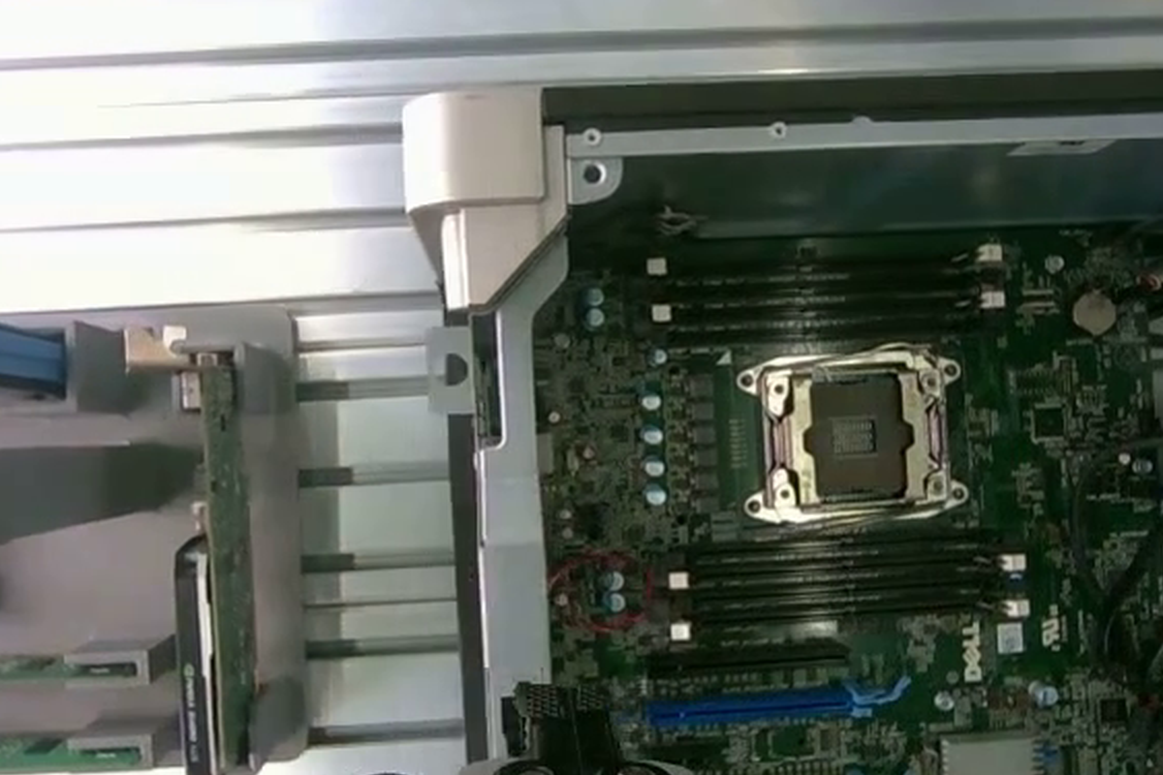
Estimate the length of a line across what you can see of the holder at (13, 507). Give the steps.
Physical size ≈ 19.3 cm
Opposite edges: (73, 317), (88, 769)
Size in the image = √((88 − 73)² + (769 − 317)²) = 452 px
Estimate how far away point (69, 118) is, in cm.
38.0
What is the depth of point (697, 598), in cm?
35.9
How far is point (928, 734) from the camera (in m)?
0.364
